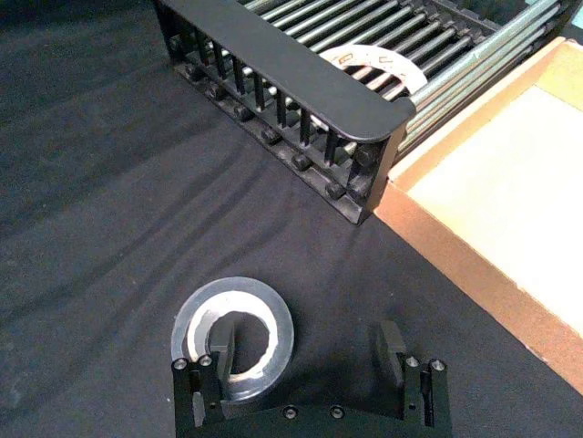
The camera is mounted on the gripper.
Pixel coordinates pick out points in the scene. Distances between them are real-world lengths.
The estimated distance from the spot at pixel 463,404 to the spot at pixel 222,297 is 133 mm.
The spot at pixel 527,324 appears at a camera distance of 181 mm.
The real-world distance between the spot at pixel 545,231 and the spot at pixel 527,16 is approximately 133 mm.
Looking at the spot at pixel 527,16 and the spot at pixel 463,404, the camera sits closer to the spot at pixel 463,404.
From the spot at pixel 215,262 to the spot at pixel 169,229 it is 40 mm.
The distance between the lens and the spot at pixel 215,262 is 219 mm.
